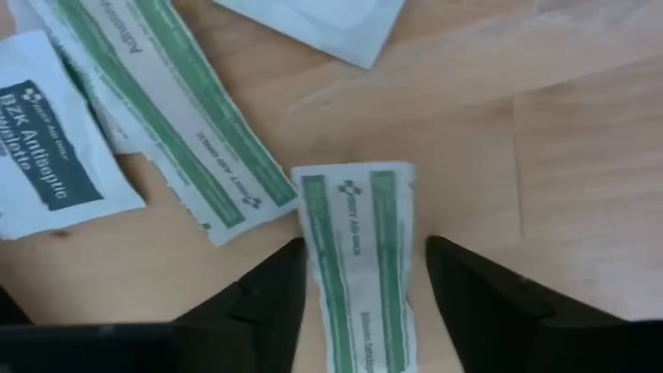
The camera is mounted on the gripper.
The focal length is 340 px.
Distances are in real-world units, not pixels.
For the log: distance between the point at (379, 57) and the point at (591, 64)? Answer: 2.1 in.
is the point at (379, 57) closer than 1 in to the camera
(Y/N) Answer: N.
At what distance from the camera does the point at (150, 104) appear? Answer: 3.5 in.
